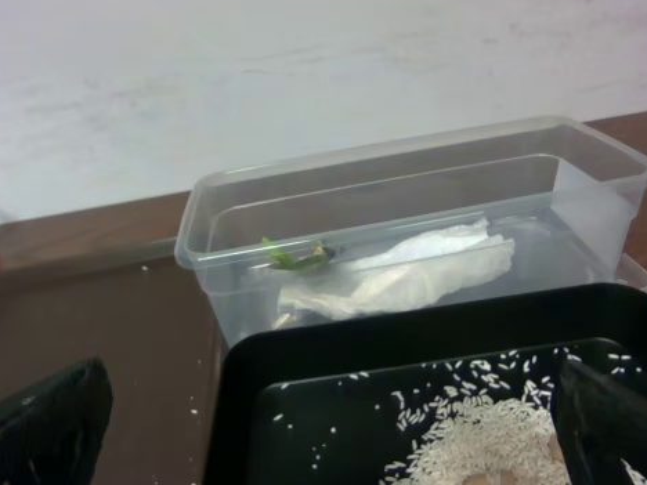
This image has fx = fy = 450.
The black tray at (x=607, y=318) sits 27.5 cm from the gripper's fingertips.
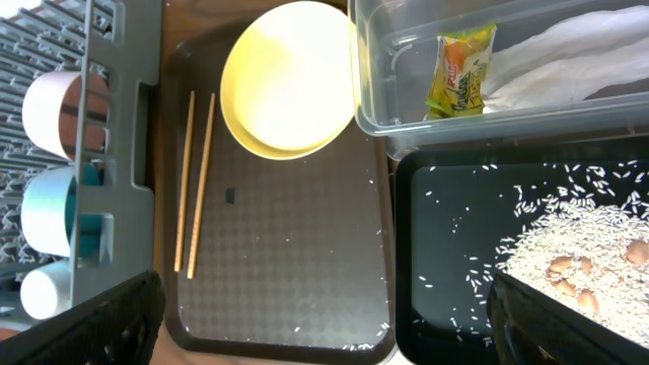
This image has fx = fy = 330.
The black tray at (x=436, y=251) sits 24.9 cm from the gripper's fingertips.
